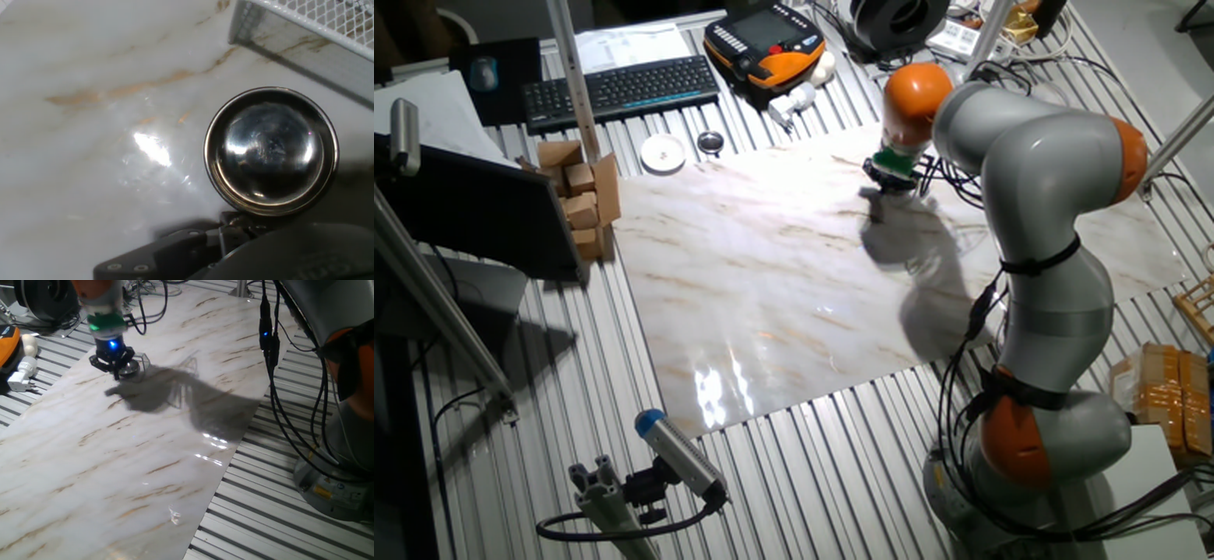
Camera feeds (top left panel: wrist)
pixel (221, 44) distance from lens: 229 mm
farther object (the plate at pixel (271, 152) | pixel (239, 235)): The plate at pixel (271, 152)
camera range to pixel (51, 95): 228 mm
line length the plate at pixel (271, 152) to pixel (239, 235): 83 mm
depth of pixel (70, 151): 225 mm
additional distance pixel (99, 122) beyond pixel (308, 26): 62 mm
